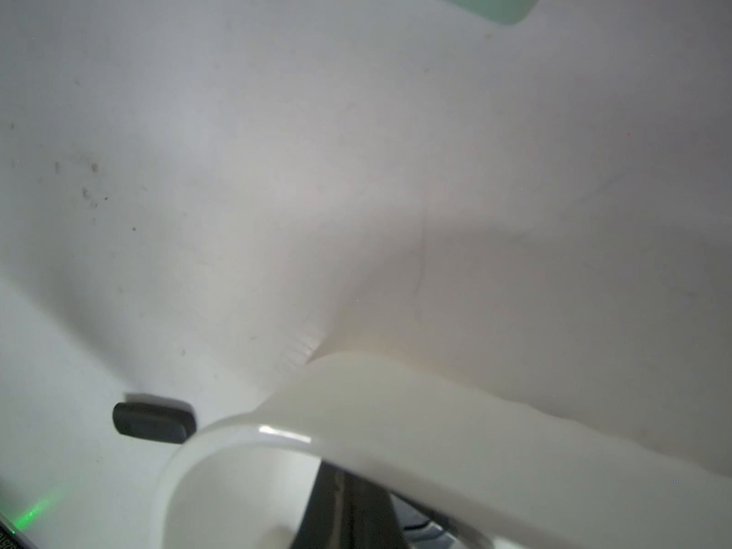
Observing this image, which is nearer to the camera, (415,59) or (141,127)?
(415,59)

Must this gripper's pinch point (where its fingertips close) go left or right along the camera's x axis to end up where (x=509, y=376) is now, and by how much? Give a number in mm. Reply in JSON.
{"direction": "right", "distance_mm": 58}

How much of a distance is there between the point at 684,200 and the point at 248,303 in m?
0.150

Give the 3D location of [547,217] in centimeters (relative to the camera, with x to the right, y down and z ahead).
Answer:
(5.6, -1.7, 10.2)

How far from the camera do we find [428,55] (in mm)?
99

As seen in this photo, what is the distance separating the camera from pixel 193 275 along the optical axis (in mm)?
137

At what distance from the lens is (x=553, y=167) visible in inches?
3.89

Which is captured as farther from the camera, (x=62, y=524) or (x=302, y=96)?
(x=62, y=524)

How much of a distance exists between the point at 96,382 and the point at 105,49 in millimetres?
165

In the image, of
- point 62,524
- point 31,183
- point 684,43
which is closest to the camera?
point 684,43

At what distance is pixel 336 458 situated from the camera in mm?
80

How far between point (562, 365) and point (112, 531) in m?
0.288

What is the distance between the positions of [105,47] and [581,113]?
18.5cm

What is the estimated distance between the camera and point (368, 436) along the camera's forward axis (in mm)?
94

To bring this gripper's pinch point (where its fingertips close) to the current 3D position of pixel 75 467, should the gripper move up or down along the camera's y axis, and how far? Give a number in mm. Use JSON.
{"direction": "down", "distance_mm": 71}

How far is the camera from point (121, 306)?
0.152 m

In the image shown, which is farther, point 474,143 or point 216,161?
point 216,161

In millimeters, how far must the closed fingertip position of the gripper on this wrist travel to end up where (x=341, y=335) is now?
41

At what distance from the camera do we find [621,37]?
9.0 centimetres

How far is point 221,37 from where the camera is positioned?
0.368 ft

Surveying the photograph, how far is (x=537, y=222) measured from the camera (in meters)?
0.103

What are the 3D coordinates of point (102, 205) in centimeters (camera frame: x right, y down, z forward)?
(-13.1, -3.2, 14.2)

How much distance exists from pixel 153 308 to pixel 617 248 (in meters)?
0.191

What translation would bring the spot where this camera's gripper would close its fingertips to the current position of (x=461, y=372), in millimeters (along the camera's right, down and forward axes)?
(43, -16, 24)

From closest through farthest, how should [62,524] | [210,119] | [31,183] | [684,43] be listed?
[684,43]
[210,119]
[31,183]
[62,524]

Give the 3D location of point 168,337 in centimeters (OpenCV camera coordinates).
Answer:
(-10.1, 3.0, 14.9)
